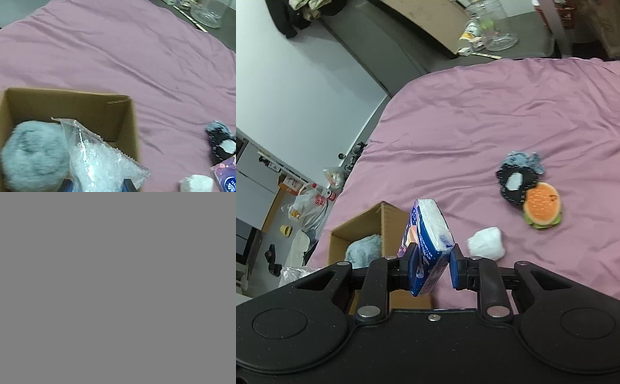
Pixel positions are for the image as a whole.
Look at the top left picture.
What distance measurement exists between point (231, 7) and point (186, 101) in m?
0.798

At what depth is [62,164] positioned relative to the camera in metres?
0.250

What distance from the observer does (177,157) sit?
0.360 meters

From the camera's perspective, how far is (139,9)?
635 mm

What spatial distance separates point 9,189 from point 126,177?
0.177m

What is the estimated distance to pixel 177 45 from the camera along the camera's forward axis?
1.849 ft

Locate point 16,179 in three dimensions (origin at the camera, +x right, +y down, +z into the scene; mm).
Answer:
(-105, 85, 233)

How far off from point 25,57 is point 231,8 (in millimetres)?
955

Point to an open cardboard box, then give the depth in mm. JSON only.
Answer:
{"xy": [67, 100], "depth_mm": 285}

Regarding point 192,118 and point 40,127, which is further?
point 192,118

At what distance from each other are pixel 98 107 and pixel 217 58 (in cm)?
40.8

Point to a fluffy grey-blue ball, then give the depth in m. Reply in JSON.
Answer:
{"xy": [34, 160], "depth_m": 0.242}

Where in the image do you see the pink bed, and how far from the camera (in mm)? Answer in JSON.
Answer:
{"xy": [118, 43], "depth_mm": 513}

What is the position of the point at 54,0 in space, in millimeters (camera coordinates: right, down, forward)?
(-155, -246, 590)

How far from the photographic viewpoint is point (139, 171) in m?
0.141

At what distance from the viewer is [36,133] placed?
0.264m

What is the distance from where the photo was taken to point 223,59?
58.1cm

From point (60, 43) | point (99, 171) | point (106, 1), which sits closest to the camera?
point (99, 171)

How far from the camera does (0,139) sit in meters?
0.252

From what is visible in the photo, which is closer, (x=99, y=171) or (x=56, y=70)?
(x=99, y=171)
